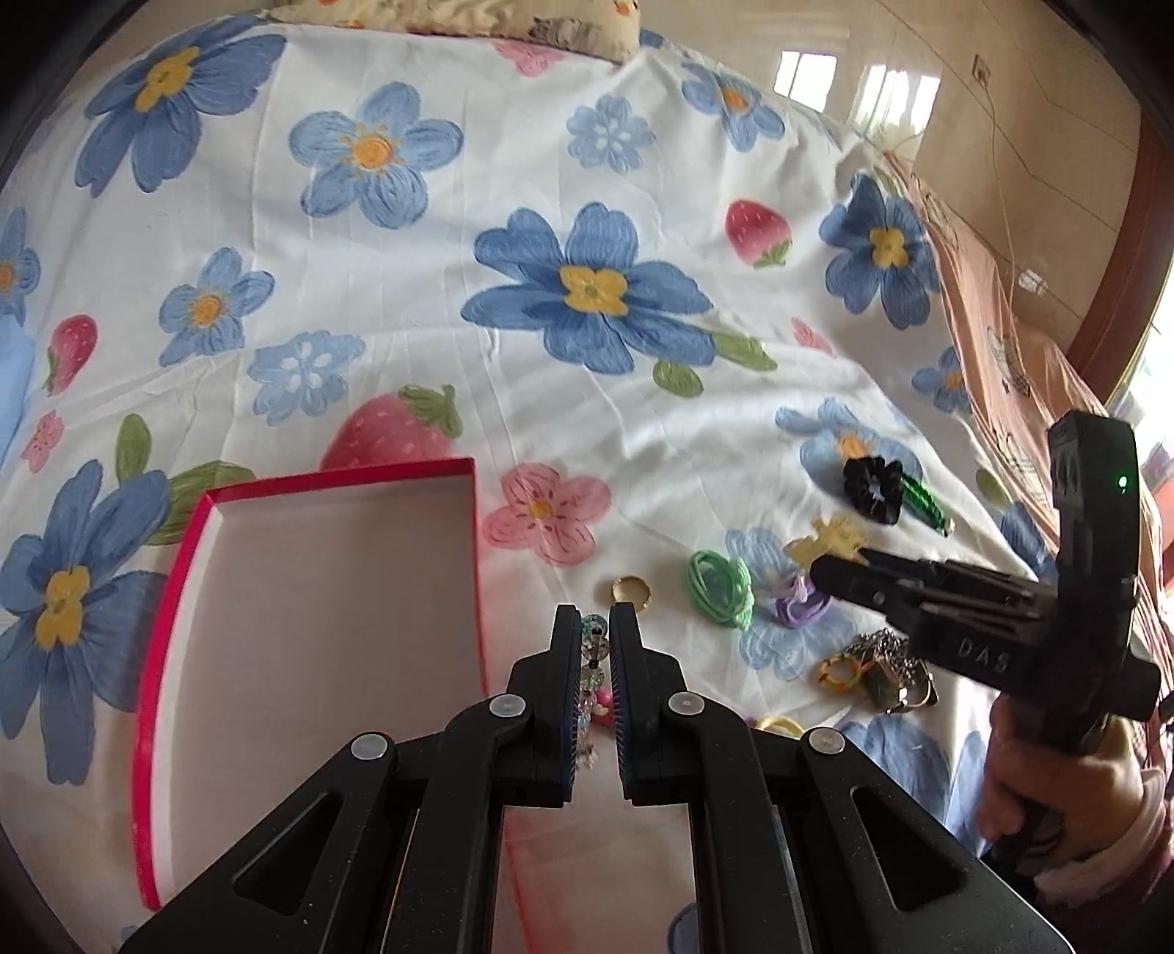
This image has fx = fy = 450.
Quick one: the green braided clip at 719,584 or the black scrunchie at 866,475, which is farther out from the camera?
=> The black scrunchie, it's more distant.
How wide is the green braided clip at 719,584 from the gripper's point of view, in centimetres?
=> Maybe 4.0 cm.
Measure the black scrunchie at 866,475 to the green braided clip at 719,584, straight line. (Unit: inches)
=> Roughly 7.1 in.
